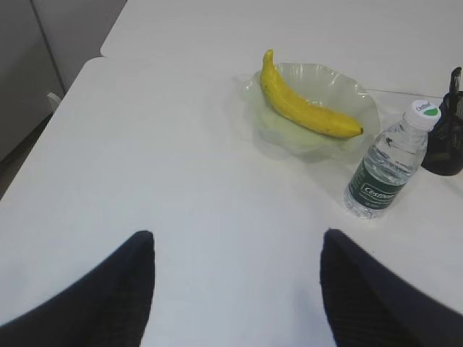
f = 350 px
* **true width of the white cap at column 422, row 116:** 30 mm.
